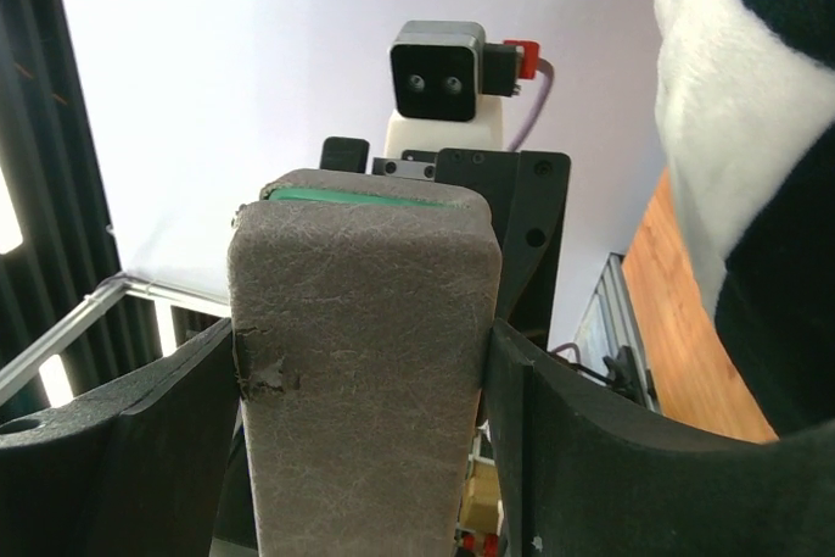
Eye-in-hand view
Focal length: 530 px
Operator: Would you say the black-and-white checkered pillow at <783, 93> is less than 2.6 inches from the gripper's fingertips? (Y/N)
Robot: N
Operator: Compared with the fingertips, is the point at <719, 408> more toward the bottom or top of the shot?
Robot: bottom
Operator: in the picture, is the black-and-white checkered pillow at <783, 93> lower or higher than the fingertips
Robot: higher
